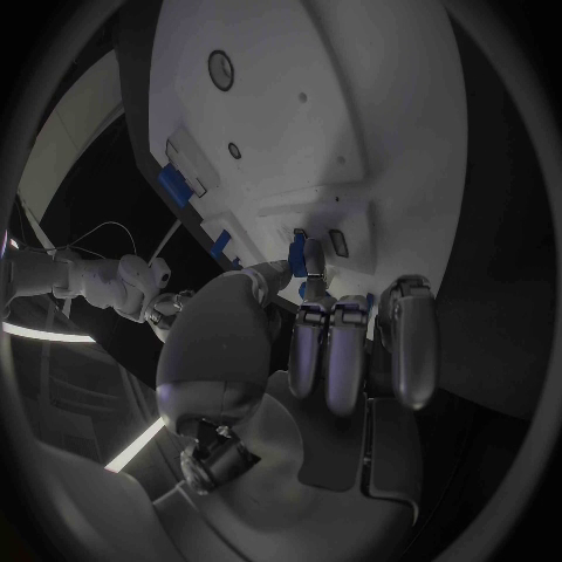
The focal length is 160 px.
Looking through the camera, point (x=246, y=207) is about 17.9 cm away.
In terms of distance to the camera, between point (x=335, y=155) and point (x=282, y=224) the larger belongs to point (x=282, y=224).
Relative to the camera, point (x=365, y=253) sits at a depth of 10.5 cm.
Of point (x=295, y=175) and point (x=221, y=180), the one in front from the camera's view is point (x=295, y=175).
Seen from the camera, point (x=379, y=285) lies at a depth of 13.2 cm.
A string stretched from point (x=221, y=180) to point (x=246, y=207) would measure 4.0 cm.
